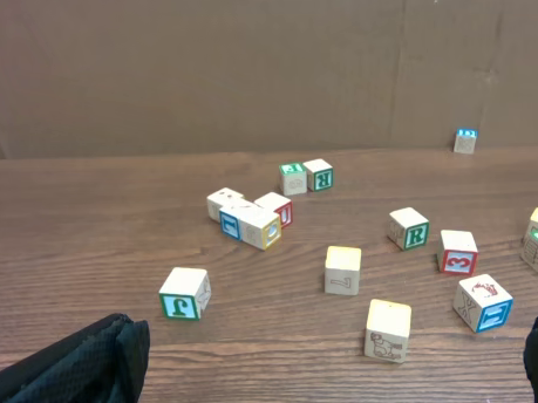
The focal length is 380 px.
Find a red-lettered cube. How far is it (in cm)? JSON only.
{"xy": [272, 202], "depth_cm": 41.9}
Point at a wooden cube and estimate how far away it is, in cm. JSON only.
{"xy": [186, 288], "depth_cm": 30.3}
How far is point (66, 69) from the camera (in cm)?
57.1
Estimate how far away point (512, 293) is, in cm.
34.0
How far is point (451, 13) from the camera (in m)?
0.54
